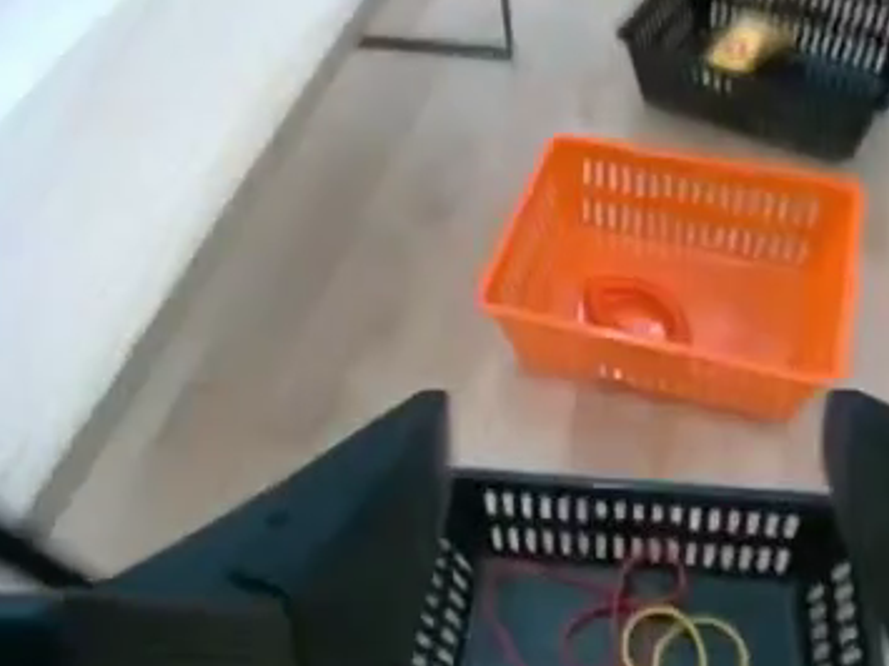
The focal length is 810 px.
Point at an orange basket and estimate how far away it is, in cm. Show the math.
Location: (667, 284)
Endpoints: (653, 392), (689, 157)
Apparent size = √((689 - 653)² + (392 - 157)²) = 238 px
Actual size ≈ 11.5 cm
Depth = focal length · actual size / apparent size = 810 · 11.5 / 238 = 39.1 cm
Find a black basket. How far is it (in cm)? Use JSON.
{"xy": [807, 106], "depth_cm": 44.0}
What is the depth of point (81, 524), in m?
0.354
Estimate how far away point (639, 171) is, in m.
0.403
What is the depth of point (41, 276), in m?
0.245
